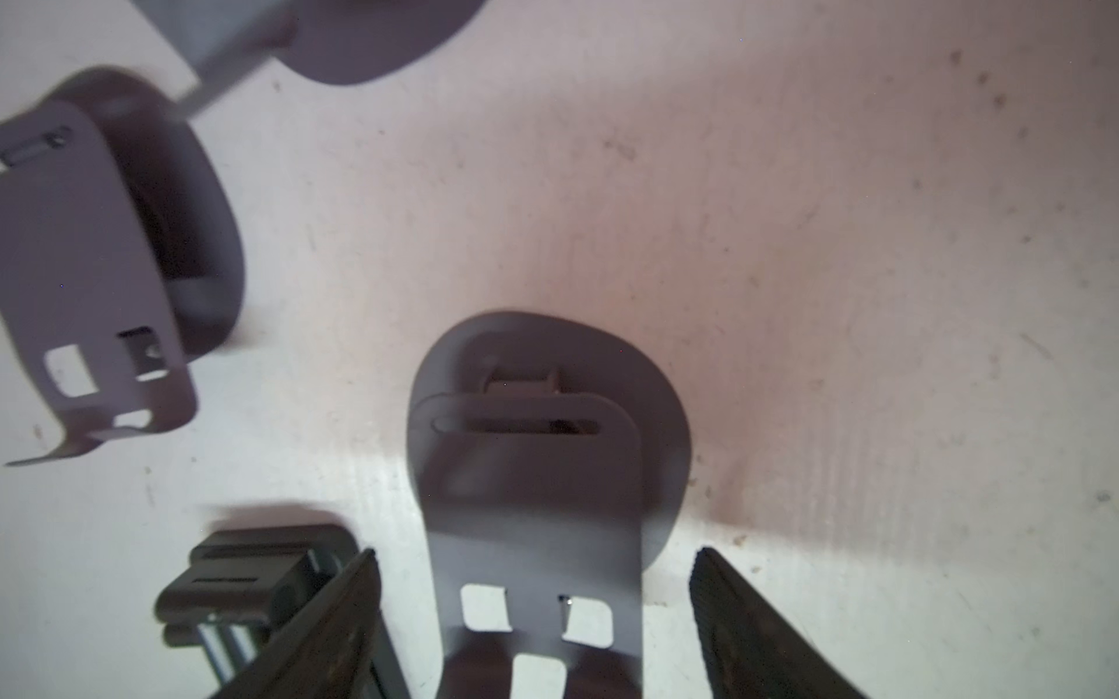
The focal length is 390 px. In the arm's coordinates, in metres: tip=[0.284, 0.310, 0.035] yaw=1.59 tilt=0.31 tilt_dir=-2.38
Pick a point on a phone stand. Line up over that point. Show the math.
Phone stand: at (526, 484)
Going straight down, the gripper lands at: (550, 547)
Error right in the image ≈ -0.007 m
Error up in the image ≈ 0.017 m
Image right, in the arm's axes = (cos(yaw), sin(yaw)) = (cos(1.59), sin(1.59)) = (-0.019, 1.000)
Image up, in the arm's axes = (-sin(yaw), cos(yaw)) = (-1.000, -0.019)
Move = error right × image right + error up × image up = -0.007 × (-0.019, 1.000) + 0.017 × (-1.000, -0.019) = (-0.017, -0.007) m
Goal = tip + move = (0.284, 0.310) + (-0.017, -0.007) = (0.267, 0.303) m
Length of the move = √((-0.017)² + (-0.007)²) = 0.018 m
Lined up already (within 0.02 m)? 0.018 < 0.02, so yes
